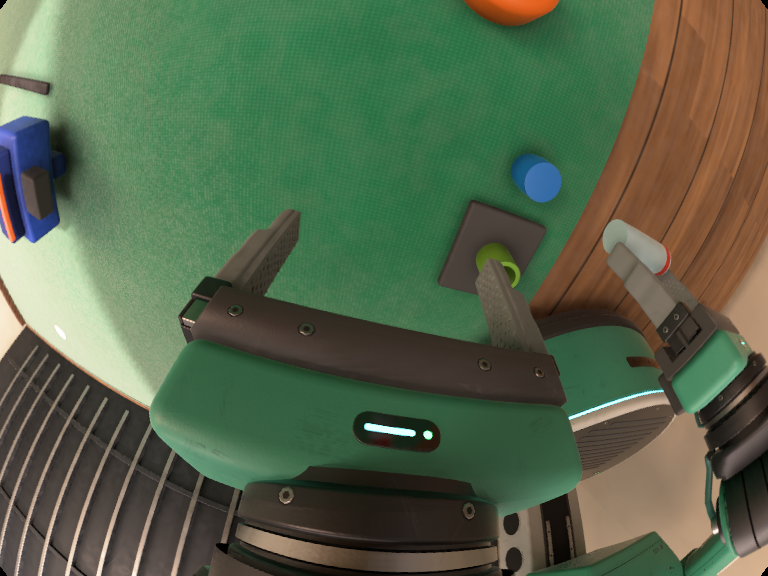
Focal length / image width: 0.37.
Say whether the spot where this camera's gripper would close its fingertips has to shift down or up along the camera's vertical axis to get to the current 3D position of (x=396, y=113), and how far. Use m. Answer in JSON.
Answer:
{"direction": "up", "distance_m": 0.209}

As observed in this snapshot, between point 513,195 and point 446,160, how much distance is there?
4.62 inches

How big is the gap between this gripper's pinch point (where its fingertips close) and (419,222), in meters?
0.283

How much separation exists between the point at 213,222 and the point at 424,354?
0.510 metres

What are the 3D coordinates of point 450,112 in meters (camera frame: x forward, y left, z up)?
(0.325, -0.089, 0.234)

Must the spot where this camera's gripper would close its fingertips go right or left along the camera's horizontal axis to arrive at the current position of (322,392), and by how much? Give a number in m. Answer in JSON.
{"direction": "left", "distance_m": 0.019}

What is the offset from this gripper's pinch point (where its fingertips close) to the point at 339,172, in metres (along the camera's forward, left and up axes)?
(0.226, 0.070, 0.145)

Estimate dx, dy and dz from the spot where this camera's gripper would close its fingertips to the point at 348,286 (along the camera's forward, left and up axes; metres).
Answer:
(0.353, 0.070, -0.021)

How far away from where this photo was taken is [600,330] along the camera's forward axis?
1.355ft

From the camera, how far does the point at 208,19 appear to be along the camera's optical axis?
0.750 feet

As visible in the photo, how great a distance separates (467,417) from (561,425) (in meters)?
0.031

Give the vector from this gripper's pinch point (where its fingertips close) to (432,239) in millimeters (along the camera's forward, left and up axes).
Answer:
(284, -72, 54)

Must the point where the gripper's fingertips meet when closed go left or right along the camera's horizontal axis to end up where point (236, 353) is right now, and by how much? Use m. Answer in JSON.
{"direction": "left", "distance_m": 0.040}

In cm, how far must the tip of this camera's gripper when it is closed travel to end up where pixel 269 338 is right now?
10.8

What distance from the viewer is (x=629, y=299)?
1.610 ft

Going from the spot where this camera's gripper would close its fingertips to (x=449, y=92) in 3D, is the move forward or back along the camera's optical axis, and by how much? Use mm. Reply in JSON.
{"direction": "forward", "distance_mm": 145}

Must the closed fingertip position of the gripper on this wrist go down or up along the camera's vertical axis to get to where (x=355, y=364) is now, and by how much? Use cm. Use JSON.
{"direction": "down", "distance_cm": 4.2}

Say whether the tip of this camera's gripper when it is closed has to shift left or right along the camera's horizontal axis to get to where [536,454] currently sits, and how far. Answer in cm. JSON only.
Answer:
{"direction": "right", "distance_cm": 3.2}

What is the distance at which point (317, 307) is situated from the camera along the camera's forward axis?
554mm

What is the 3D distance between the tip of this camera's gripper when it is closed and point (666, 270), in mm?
253
